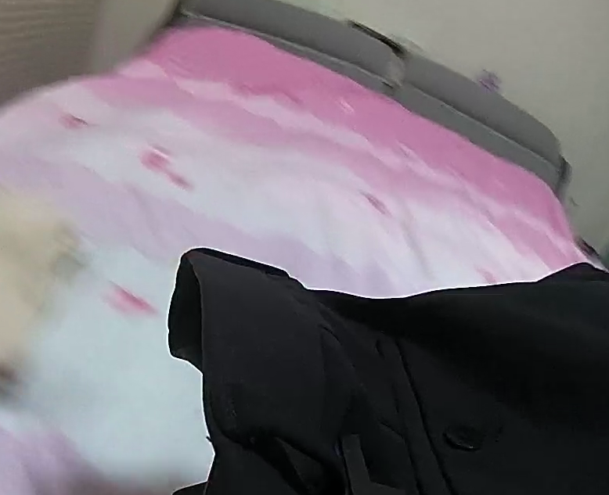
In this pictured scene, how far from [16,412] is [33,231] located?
15.2 centimetres

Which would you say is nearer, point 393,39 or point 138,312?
point 138,312

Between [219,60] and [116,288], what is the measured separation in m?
1.125

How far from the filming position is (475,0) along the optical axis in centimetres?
202.6

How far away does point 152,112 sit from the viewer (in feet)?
2.866

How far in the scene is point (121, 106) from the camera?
851 millimetres

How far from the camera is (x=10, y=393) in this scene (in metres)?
0.300

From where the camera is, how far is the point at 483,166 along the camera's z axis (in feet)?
5.251

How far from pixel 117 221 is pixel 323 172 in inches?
17.41

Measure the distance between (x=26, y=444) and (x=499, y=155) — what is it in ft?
6.704

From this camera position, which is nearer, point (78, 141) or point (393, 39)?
point (78, 141)

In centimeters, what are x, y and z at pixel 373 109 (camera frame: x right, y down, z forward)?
(22.7, -46.2, 154.2)

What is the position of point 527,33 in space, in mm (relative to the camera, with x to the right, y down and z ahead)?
(1100, -1113, 2063)

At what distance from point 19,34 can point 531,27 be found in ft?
7.381

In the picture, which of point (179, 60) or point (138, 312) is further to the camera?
point (179, 60)

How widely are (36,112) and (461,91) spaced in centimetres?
179.0

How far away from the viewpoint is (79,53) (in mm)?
2032

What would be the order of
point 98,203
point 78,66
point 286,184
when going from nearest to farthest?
point 98,203
point 286,184
point 78,66

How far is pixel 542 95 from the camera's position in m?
2.176

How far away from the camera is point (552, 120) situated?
7.272ft

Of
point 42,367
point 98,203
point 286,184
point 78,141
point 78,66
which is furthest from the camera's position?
point 78,66

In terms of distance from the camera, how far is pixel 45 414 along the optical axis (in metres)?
0.298

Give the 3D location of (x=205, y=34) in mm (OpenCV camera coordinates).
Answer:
(-314, -715, 1462)
